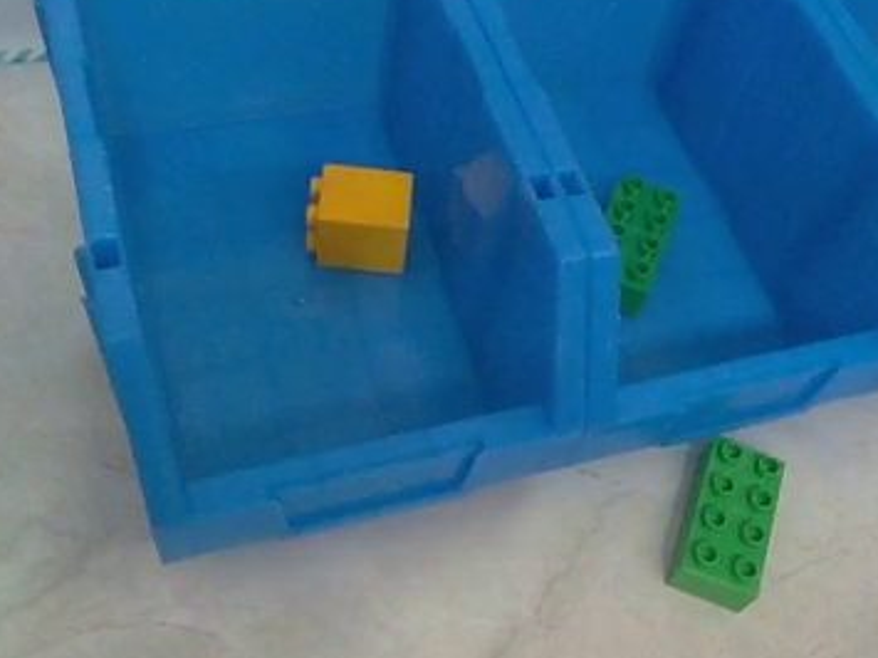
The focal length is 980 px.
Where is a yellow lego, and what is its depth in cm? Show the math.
Location: (362, 216)
Edge pixels: (307, 214), (410, 225)
Span in the image = sqrt((410 - 307)^2 + (225 - 214)^2) = 104 px
Real span: about 4.4 cm
Depth = focal length * real span / span in the image = 980 * 4.4 / 104 = 41.5 cm
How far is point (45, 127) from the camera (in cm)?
45.1
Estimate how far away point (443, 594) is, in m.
0.369
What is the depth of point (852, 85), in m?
0.393
